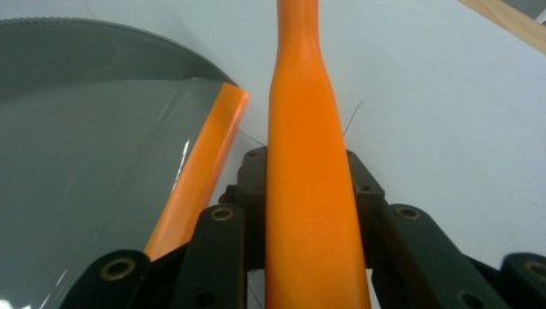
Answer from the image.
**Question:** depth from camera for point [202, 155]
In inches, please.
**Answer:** 5.8 inches

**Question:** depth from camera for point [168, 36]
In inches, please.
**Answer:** 7.8 inches

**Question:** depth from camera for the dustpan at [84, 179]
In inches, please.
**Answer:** 5.4 inches

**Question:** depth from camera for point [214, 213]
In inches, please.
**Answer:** 2.9 inches

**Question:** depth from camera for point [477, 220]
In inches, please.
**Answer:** 5.9 inches

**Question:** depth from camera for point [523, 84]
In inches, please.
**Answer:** 8.4 inches

